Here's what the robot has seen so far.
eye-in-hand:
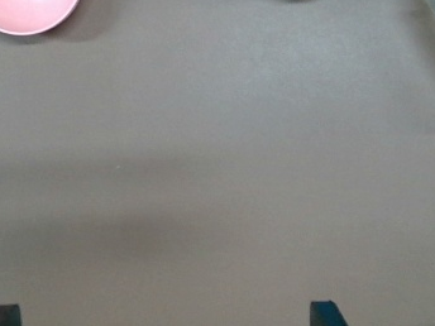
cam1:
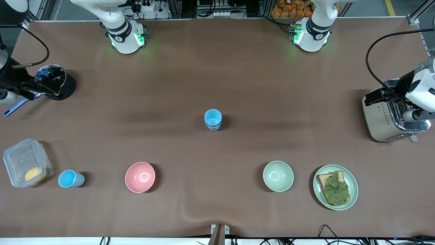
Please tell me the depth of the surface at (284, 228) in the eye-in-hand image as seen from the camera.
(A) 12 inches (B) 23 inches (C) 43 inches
(B)
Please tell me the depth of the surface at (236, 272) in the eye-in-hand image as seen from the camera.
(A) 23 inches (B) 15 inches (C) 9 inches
(A)
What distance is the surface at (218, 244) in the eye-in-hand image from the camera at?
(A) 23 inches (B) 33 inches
(A)
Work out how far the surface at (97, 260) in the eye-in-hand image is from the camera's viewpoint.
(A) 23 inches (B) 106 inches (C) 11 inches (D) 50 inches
(A)
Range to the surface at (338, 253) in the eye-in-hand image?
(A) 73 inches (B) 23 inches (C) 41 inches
(B)
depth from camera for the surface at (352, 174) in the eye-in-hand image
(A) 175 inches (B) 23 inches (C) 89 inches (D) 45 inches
(B)
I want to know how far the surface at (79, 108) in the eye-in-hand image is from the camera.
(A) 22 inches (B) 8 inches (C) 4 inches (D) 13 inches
(A)
